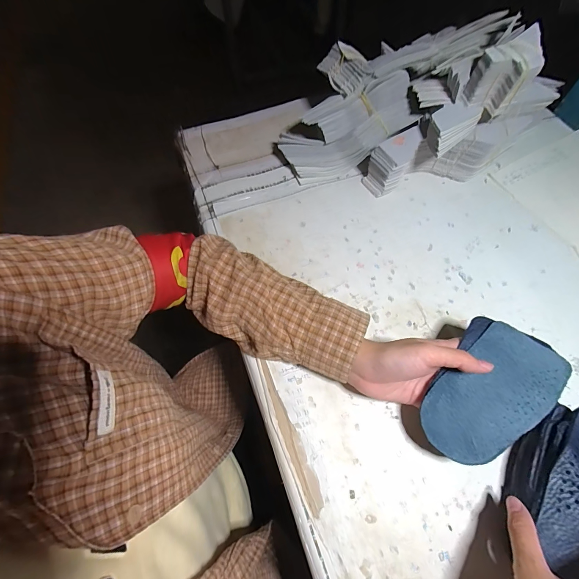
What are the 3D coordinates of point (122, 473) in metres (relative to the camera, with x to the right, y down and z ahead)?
(-0.104, 0.115, 0.196)

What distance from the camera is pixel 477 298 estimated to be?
0.380 metres

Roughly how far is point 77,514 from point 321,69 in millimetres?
521

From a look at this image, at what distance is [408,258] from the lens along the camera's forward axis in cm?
40.3

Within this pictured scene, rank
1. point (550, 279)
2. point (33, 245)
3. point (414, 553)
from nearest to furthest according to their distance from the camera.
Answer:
point (33, 245)
point (414, 553)
point (550, 279)

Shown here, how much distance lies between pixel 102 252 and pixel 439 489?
37.1cm

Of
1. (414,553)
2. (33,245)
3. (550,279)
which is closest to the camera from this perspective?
(33,245)

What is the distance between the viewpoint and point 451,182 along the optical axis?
0.461 metres

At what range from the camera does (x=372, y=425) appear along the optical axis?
316 mm

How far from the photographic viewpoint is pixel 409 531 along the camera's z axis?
277 mm

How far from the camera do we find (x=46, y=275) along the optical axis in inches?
8.42

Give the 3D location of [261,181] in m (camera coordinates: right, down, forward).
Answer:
(-0.041, -0.159, 0.460)

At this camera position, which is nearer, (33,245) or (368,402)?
(33,245)

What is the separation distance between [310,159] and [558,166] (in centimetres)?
37.4

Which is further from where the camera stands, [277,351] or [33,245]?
[277,351]

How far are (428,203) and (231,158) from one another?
29.9cm

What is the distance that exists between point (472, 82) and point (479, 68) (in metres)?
0.015

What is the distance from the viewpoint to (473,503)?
0.288 m

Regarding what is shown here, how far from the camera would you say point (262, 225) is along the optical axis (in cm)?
42.6

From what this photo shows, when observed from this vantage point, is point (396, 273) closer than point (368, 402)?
No

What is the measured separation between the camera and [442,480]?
0.296 metres

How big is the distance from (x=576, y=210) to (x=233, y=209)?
1.567ft

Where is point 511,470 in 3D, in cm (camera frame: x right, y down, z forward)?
(21.0, 17.1, 29.7)
